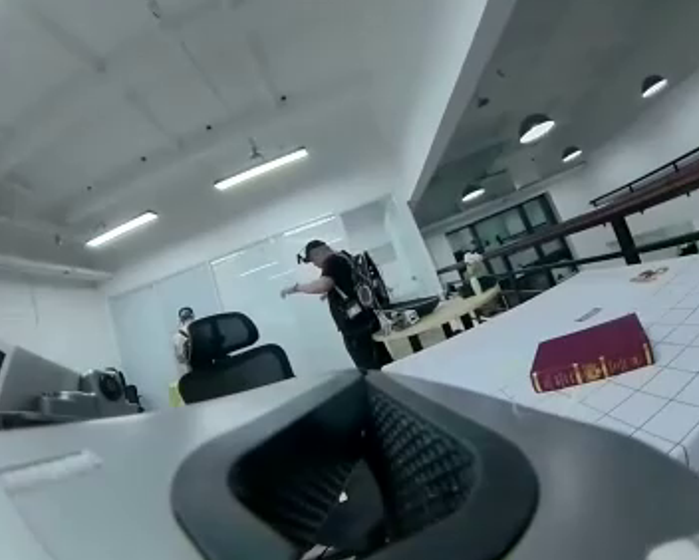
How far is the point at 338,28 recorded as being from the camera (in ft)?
8.165

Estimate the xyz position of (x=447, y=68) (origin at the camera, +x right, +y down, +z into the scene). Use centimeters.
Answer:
(68.8, -145.9, 170.3)

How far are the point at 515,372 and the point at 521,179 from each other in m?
6.111

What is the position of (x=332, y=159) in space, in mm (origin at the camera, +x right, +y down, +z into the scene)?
(-276, -1858, 4408)

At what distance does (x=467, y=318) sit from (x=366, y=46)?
10.361 feet

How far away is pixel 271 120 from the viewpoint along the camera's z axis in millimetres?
3709

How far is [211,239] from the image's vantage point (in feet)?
14.902

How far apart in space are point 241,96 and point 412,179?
2.444m

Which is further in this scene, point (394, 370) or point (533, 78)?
point (533, 78)

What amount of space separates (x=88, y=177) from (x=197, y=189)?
1.700 meters

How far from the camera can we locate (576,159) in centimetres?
527.9

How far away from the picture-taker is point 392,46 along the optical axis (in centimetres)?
234.3

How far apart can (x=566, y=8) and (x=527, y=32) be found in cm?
63.3

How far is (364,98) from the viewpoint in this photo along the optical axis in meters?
3.782

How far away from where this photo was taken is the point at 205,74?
102.14 inches

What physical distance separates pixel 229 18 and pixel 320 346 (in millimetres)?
4195

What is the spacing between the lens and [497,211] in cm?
571.6

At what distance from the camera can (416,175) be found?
3.582 m

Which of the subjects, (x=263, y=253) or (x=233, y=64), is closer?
(x=233, y=64)

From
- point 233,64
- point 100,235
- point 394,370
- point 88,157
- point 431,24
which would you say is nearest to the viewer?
point 394,370

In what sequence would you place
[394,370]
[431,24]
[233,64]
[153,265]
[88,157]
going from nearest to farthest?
1. [394,370]
2. [431,24]
3. [233,64]
4. [88,157]
5. [153,265]

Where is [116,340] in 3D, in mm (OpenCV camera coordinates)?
(-4104, 1208, 4681)
